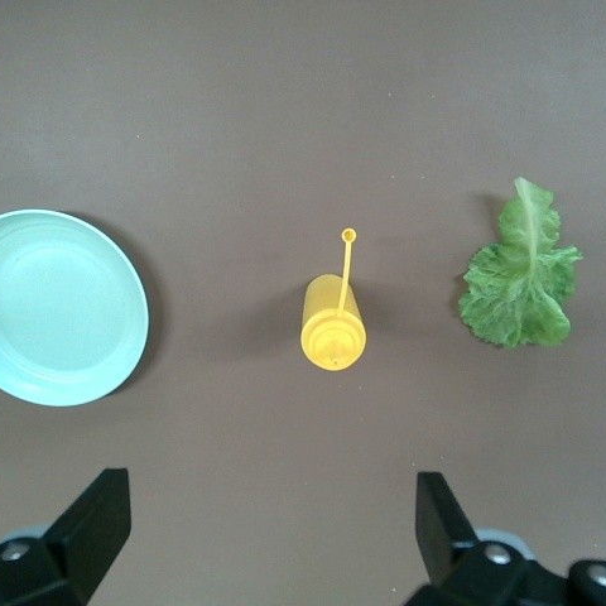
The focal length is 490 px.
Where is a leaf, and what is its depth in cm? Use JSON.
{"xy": [522, 283], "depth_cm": 46.7}
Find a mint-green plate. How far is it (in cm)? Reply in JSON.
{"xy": [47, 299], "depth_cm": 49.1}
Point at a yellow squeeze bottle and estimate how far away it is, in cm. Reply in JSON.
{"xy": [333, 331], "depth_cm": 34.4}
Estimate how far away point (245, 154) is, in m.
0.46
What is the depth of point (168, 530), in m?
0.56
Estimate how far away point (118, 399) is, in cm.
52.3
